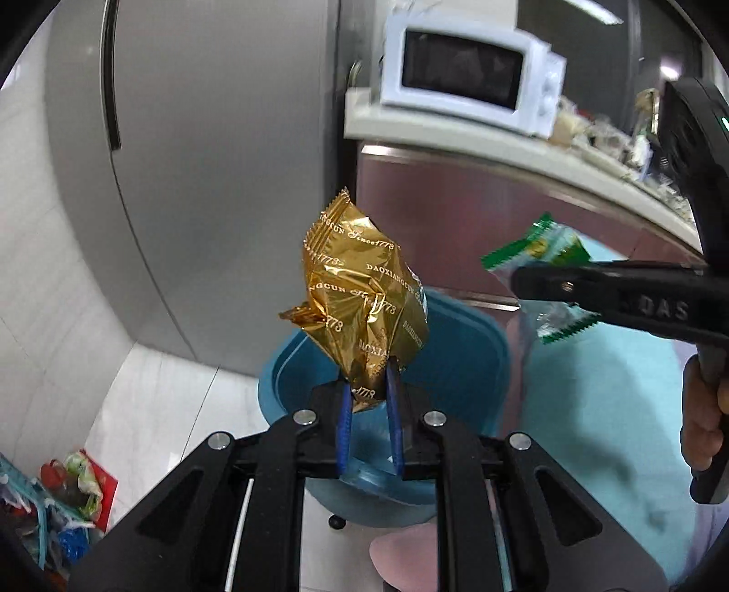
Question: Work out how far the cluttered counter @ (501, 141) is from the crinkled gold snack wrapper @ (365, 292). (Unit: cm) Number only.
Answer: 46.7

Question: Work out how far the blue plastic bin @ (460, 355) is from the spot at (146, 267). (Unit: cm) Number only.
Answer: 77.5

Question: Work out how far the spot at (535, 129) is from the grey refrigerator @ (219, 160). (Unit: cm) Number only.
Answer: 71.7

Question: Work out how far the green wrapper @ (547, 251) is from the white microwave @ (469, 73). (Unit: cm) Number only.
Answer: 57.4

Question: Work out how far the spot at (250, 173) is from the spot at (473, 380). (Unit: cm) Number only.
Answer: 45.2

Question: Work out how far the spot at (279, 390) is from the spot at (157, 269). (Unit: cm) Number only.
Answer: 62.5

